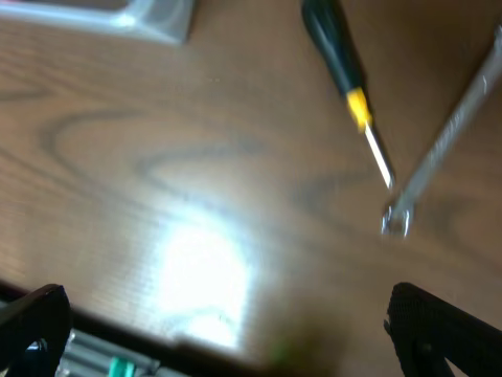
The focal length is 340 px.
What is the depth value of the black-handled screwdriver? 22.8 cm
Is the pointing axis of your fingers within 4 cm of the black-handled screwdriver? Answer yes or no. no
